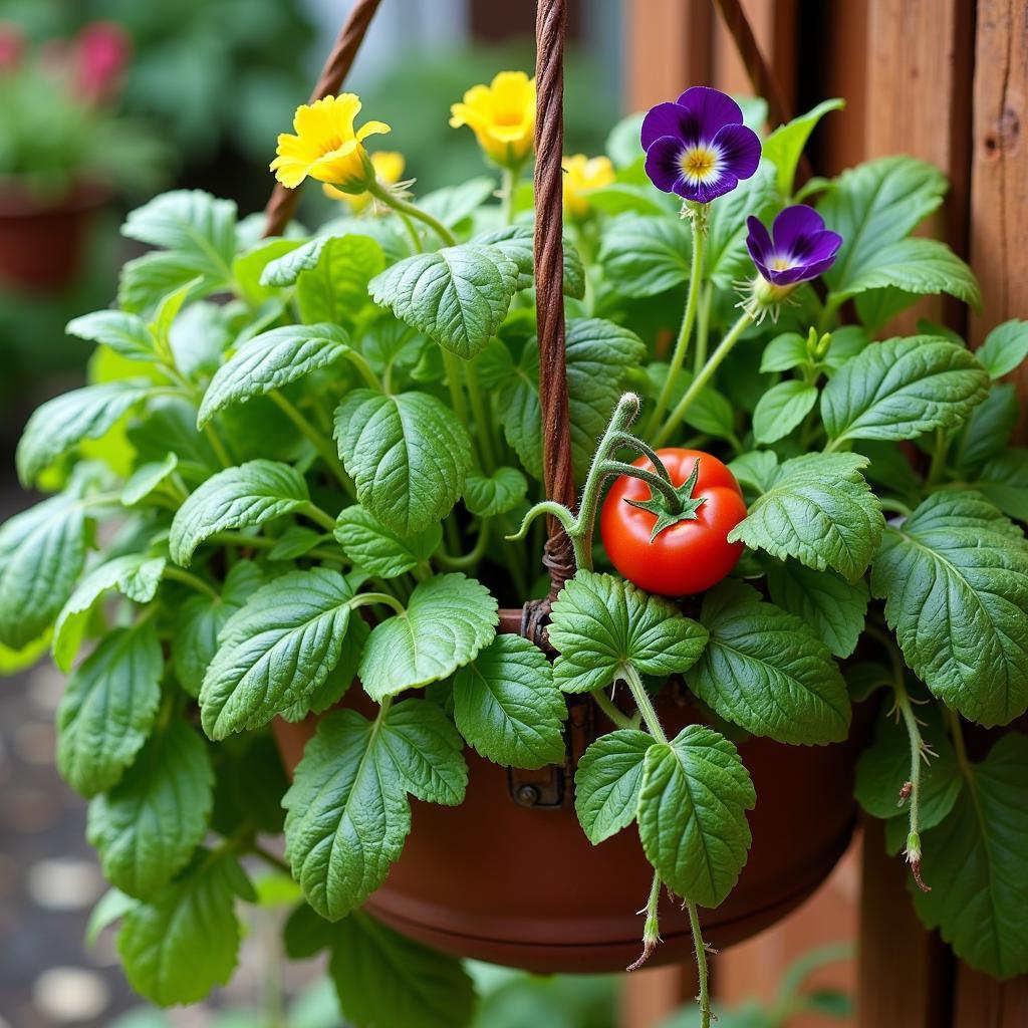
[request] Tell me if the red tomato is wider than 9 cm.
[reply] no
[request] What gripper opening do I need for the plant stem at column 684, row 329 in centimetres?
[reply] Width-wise, the plant stem at column 684, row 329 comes in at 0.6 cm.
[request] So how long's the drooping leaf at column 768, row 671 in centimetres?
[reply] The overall length of the drooping leaf at column 768, row 671 works out to 8.2 cm.
